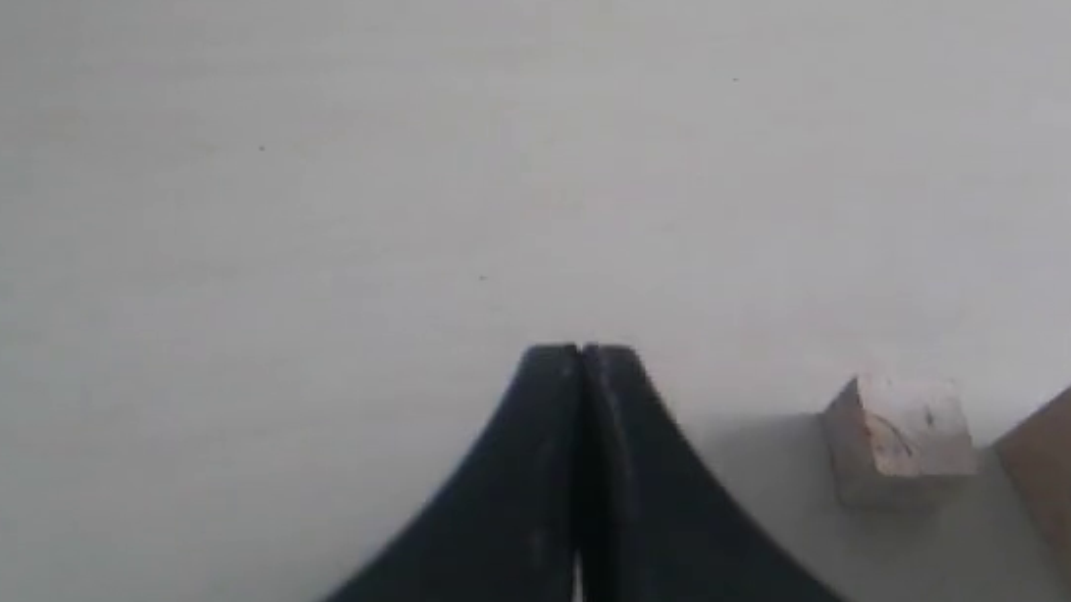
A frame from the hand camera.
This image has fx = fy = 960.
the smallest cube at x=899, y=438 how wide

5 cm

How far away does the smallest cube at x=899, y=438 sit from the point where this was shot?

36 cm

